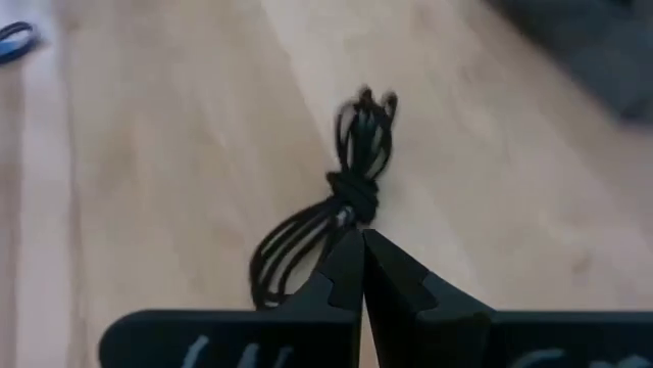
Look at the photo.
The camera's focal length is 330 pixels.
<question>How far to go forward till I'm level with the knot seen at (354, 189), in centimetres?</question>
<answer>8.0</answer>
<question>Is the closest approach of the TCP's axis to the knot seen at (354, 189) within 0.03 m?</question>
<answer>yes</answer>
